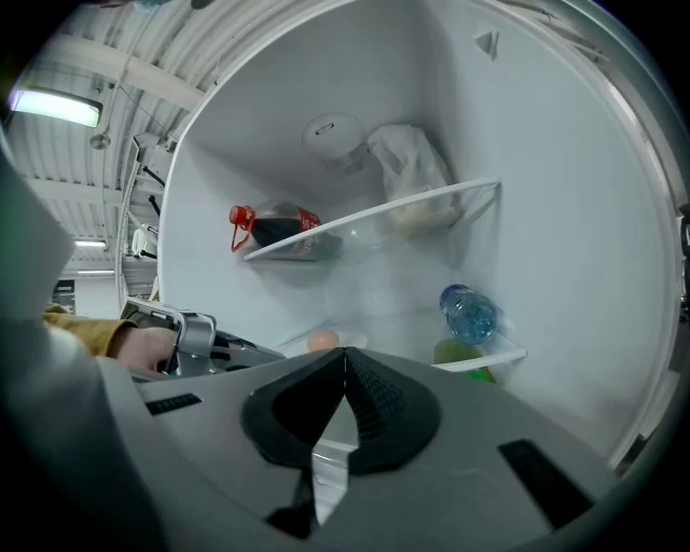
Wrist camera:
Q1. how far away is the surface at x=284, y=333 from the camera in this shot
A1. 33.8 centimeters

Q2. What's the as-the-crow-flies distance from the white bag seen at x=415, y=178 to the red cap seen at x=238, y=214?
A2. 29.5 centimeters

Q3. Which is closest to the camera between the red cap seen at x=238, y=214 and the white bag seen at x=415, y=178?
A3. the red cap

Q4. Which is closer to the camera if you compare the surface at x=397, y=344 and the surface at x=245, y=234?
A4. the surface at x=245, y=234

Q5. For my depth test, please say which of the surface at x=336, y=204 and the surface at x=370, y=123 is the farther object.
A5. the surface at x=336, y=204

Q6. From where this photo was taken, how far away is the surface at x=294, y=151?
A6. 28.2 centimeters

